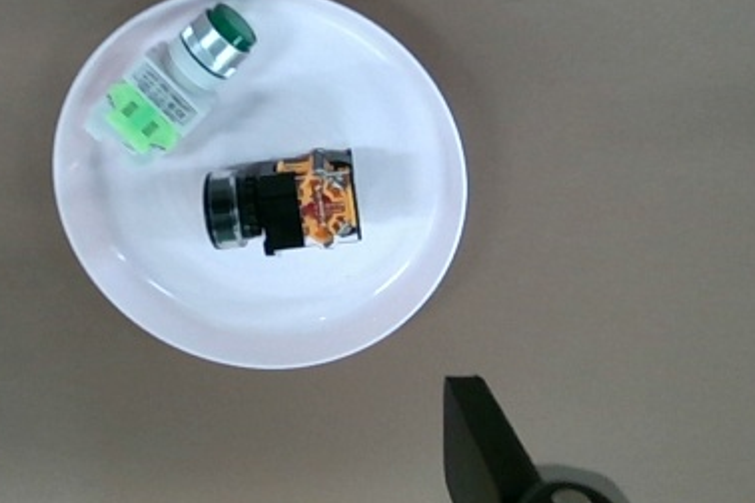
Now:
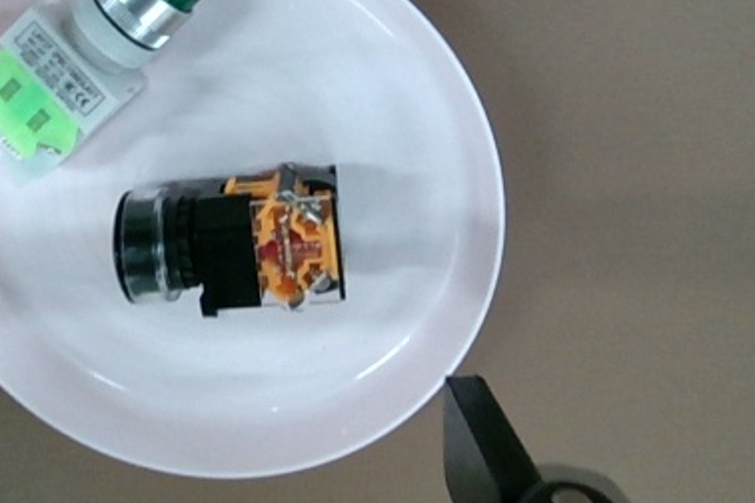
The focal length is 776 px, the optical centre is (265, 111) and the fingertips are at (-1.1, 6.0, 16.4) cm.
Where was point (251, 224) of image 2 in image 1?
[296, 192]
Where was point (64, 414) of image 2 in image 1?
[166, 327]
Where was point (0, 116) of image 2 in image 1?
[123, 127]
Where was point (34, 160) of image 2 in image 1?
[146, 155]
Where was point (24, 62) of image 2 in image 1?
[140, 91]
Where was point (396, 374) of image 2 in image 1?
[397, 292]
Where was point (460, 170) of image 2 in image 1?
[436, 151]
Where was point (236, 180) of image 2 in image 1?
[284, 162]
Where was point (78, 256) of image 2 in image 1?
[172, 217]
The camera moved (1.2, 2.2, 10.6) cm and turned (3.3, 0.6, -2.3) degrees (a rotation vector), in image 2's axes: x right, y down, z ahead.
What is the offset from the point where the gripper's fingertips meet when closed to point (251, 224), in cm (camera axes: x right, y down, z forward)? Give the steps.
In image 1: (296, 192)
Lens distortion: small
With the camera's turn undone = (296, 192) rotated by (-3.3, -0.6, 2.3) degrees = (284, 238)
Shift in x = 284 − 251 = 33 px
Pixels from centre = 284 − 265 = 19 px
Depth = (focal length × move right − pixels from centre × move ahead) / shift = (776 × 1.2 − 19 × 10.6) / 33 = (931.2 − 201.4) / 33 = 729.8 / 33 = 22.1 cm
Right of the camera = (x − centre x) × depth / focal length = (251 − 265) × 22.1 / 776 = -0.4 cm
Down from the camera = (y − centre y) × depth / focal length = (224 − 111) × 22.1 / 776 = 3.2 cm
From the fingertips = (right, down, depth) − fingertips = (-0.4, 3.2, 22.1) − (-1.1, 6.0, 16.4) = (0.7, -2.8, 5.7) cm
If I closed now, would that point be between the fingertips? no
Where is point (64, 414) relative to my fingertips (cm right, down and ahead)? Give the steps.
In image 1: (166, 327)
Lens distortion: small
With the camera's turn undone = (166, 327) rotated by (-3.3, -0.6, 2.3) degrees = (146, 372)
Shift in x = 146 − 64 = 82 px
Pixels from centre = 146 − 265 = -119 px
Depth = (focal length × move right − pixels from centre × move ahead) / shift = (776 × 1.2 − (-119) × 10.6) / 82 = (931.2 − (-1261.4)) / 82 = 2192.6 / 82 = 26.7 cm
Right of the camera = (x − centre x) × depth / focal length = (64 − 265) × 26.7 / 776 = -6.9 cm
Down from the camera = (y − centre y) × depth / focal length = (414 − 111) × 26.7 / 776 = 10.4 cm
From the fingertips = (right, down, depth) − fingertips = (-6.9, 10.4, 26.7) − (-1.1, 6.0, 16.4) = (-5.8, 4.4, 10.3) cm
If I closed now, would that point be between the fingertips? no
